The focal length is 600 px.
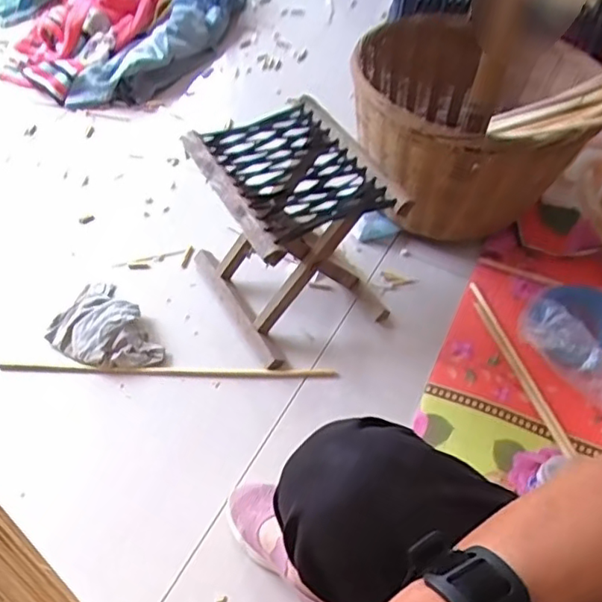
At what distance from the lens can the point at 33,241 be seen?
1.082 m

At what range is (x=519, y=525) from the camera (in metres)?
0.287

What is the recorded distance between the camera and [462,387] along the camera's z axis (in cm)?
93.1

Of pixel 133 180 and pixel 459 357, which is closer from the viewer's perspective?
pixel 459 357

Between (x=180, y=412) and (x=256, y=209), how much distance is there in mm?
324

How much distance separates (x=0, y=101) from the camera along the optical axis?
130.9 centimetres

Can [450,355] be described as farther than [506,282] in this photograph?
No

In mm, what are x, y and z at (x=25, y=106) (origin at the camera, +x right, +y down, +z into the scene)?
(-583, -404, 1303)

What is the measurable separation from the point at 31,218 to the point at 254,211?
54.6 centimetres

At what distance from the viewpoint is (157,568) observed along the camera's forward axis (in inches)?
29.25

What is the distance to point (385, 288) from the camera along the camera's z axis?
1.068 m

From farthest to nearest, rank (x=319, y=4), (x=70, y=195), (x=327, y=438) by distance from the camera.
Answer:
(x=319, y=4)
(x=70, y=195)
(x=327, y=438)

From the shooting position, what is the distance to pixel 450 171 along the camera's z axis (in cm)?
96.5

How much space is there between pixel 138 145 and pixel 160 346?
498 mm

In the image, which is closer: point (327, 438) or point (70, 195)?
point (327, 438)

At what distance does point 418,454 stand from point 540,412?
0.643m

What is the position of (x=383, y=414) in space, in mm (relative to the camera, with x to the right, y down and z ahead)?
(132, 184, 939)

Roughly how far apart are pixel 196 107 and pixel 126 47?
0.601 feet

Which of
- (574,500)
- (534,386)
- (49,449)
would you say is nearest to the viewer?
(574,500)

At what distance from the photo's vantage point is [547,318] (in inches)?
39.77

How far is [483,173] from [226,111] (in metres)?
0.671

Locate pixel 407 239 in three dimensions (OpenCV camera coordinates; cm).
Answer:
(19.7, -10.8, 113.5)

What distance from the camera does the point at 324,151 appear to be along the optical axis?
2.943 ft
